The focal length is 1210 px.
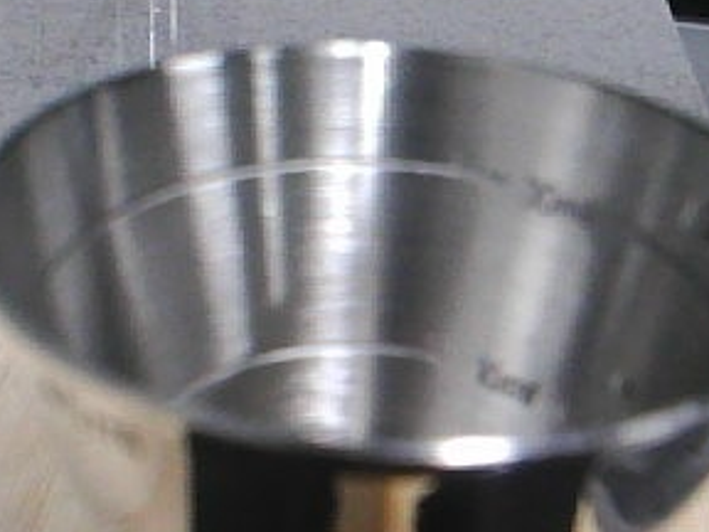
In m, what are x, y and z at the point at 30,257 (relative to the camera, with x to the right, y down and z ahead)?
(-0.030, -0.001, 0.114)

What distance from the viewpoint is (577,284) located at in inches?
5.41

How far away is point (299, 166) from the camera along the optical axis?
140 mm

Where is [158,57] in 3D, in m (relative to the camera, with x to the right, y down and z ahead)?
(-0.073, -0.078, 0.461)

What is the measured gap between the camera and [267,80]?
13.6cm

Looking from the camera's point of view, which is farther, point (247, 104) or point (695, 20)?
point (695, 20)

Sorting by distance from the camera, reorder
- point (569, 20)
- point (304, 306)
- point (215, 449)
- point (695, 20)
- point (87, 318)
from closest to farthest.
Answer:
point (215, 449), point (87, 318), point (304, 306), point (569, 20), point (695, 20)

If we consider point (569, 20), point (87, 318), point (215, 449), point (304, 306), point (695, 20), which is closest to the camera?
point (215, 449)

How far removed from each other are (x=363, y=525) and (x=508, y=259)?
80mm

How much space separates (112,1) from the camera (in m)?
0.503

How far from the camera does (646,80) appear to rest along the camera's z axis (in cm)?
50.0

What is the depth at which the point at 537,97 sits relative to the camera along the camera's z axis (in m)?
0.134

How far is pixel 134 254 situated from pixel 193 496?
66mm

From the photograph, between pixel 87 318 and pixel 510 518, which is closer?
pixel 510 518

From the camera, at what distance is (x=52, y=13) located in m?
0.486

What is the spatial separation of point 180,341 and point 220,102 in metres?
0.028

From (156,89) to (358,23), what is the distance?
0.397 metres

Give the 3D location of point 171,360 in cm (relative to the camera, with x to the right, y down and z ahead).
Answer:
(-2.1, 1.1, 13.9)

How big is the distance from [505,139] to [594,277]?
0.72 inches

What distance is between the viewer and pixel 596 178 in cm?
13.2

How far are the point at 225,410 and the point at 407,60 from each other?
4.6 cm

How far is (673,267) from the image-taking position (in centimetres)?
12.6

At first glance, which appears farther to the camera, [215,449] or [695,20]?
[695,20]
